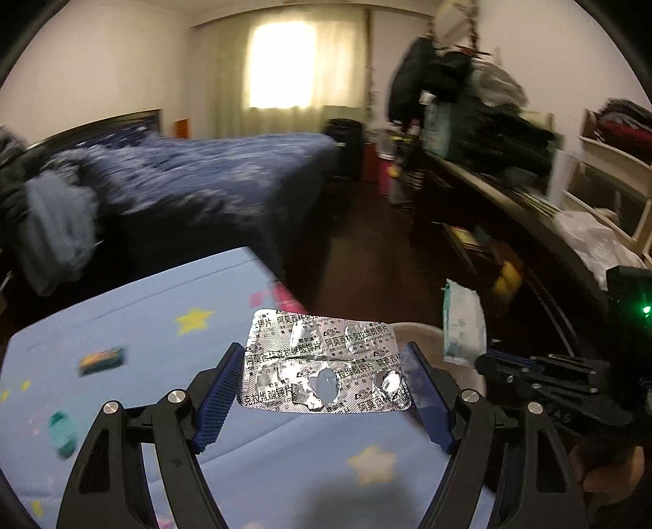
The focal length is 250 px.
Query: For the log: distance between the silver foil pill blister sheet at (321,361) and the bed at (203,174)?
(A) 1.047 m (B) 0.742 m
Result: (B) 0.742 m
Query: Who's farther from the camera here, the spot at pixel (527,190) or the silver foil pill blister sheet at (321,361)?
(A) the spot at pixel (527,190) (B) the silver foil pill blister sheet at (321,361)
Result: (A) the spot at pixel (527,190)
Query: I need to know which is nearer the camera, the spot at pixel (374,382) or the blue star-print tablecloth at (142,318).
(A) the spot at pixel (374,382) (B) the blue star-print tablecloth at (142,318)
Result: (A) the spot at pixel (374,382)
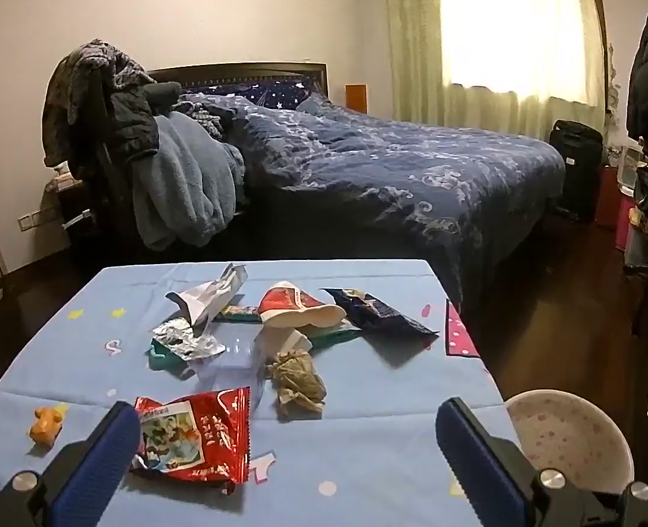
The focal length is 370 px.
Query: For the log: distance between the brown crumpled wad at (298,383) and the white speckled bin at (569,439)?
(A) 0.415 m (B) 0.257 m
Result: (A) 0.415 m
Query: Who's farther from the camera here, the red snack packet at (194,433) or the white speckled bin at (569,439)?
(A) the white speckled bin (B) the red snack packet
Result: (A) the white speckled bin
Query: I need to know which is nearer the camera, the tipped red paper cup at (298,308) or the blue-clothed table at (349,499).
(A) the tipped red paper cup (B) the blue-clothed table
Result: (B) the blue-clothed table
